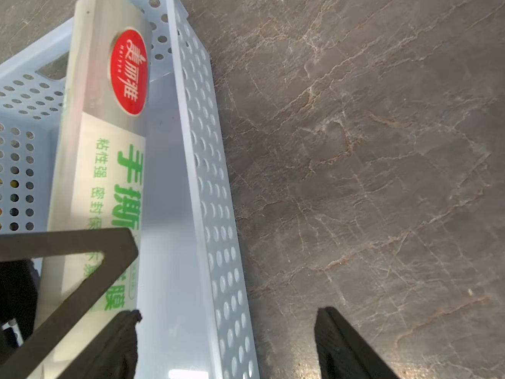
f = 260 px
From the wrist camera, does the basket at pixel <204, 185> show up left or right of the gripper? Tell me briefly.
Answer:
Should be left.
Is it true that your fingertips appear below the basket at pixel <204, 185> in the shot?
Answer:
Yes.
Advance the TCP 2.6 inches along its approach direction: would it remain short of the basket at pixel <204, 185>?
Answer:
Yes.
